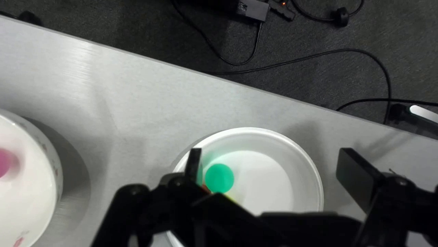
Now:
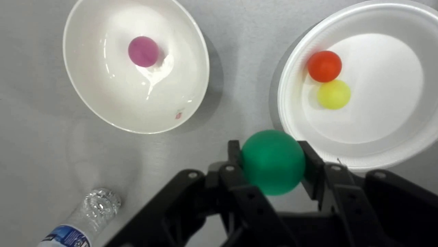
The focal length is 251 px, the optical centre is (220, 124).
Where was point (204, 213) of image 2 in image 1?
on the gripper
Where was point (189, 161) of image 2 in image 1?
out of view
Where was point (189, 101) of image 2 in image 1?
[37, 219]
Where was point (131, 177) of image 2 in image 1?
out of view
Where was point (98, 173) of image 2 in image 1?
out of view
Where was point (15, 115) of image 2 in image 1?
out of view
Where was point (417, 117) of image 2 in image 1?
hidden
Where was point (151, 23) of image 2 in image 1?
[5, 133]
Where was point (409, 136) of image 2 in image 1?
out of view
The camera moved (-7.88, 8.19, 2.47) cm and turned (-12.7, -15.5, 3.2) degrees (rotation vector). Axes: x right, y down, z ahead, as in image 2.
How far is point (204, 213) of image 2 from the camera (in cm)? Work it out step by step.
In image 1: it moves with the camera, so can't triangulate
Estimated depth ≈ 12.0 cm
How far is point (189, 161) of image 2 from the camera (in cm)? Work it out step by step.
In image 1: out of view, so can't triangulate
Estimated depth ≈ 42.7 cm
